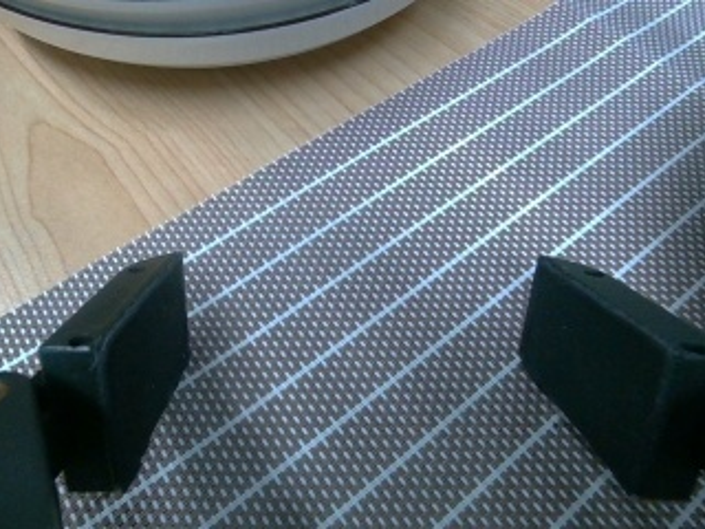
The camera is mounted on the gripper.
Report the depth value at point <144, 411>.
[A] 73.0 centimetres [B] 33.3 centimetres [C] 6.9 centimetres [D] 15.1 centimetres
C
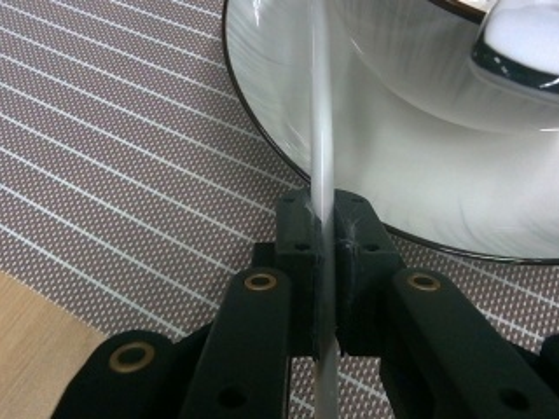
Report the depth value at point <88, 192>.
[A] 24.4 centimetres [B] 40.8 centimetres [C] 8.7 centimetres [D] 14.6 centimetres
D
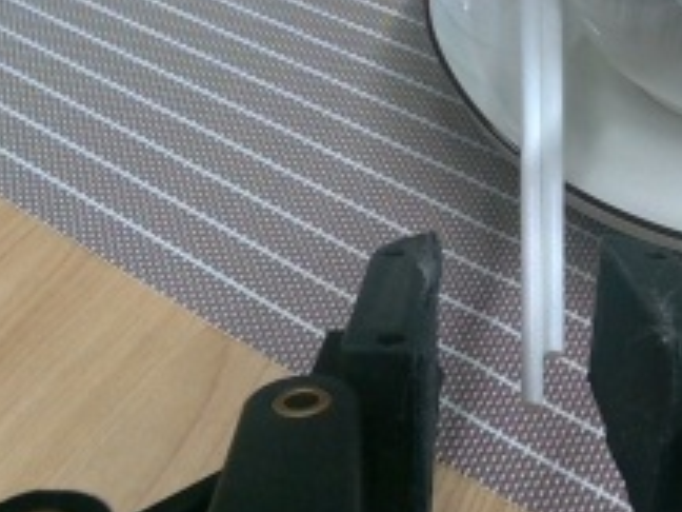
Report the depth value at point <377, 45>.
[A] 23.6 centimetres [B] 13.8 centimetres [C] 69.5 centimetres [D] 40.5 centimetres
A
